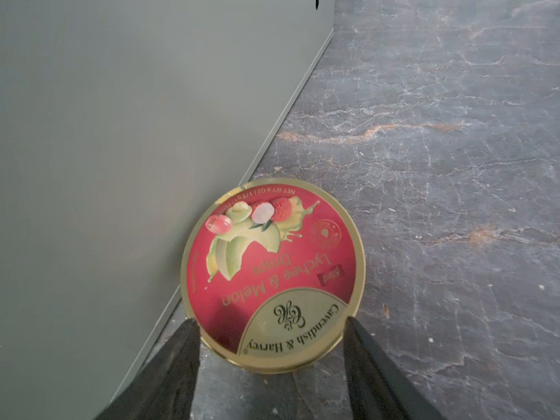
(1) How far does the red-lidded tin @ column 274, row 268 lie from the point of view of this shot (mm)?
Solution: Roughly 124 mm from the viewpoint.
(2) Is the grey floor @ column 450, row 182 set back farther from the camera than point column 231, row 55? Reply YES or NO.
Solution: YES
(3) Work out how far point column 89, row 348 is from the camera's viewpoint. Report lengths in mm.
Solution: Its depth is about 110 mm.
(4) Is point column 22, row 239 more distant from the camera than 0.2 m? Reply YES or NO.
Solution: NO
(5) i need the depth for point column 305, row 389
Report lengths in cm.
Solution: That's 13.0 cm.
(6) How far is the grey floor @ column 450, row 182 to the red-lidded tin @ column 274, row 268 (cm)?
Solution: I get 15.3 cm.
